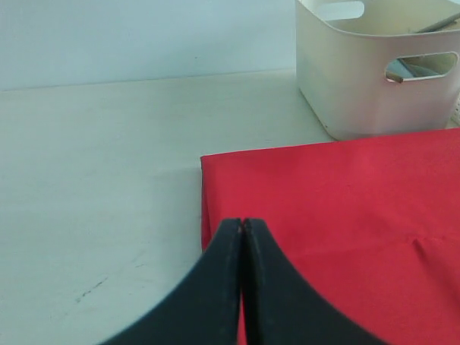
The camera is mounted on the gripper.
[request] Tell me the sideways distance I'd have to cover to line up with the cloth near (364, 209). Answer in cm. Answer in JSON. Positive means right.
[reply] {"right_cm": 11.8}
[request] How far must the end effector move forward until its tips are level with the cloth near (364, 209) in cm? Answer in JSON.
[reply] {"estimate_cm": 21.8}
